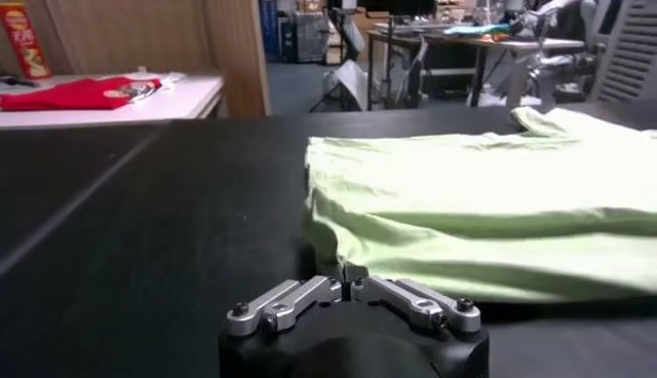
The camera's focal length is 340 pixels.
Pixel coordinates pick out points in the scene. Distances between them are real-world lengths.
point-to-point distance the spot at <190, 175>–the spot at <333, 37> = 579 cm
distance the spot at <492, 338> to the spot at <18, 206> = 48 cm
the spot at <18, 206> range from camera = 37 cm
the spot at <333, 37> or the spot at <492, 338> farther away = The spot at <333, 37>
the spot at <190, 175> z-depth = 43 cm
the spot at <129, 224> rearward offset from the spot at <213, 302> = 9 cm
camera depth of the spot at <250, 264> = 28 cm
